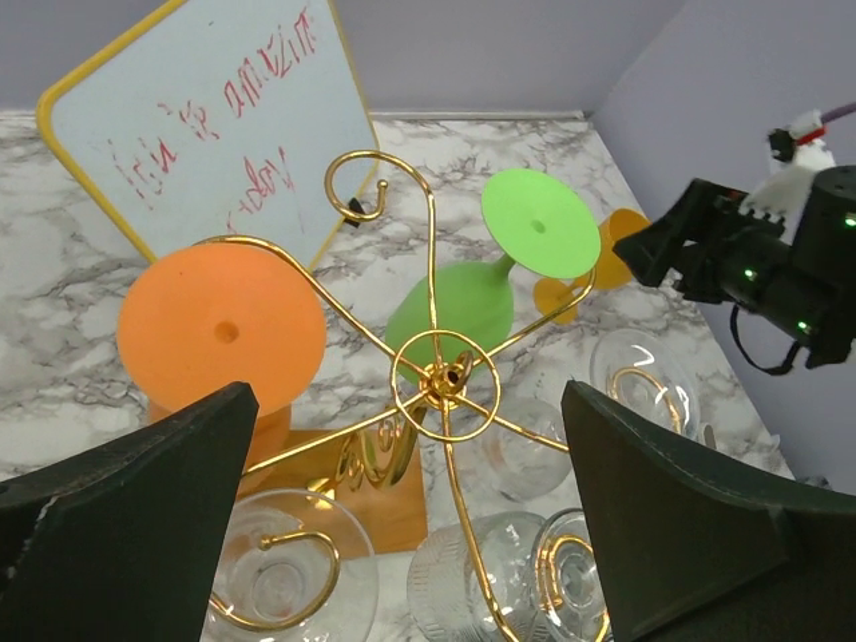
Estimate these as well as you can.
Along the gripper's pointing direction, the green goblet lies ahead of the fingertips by 6.0 inches.
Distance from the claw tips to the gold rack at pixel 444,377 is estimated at 3.8 inches.
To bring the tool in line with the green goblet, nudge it right.
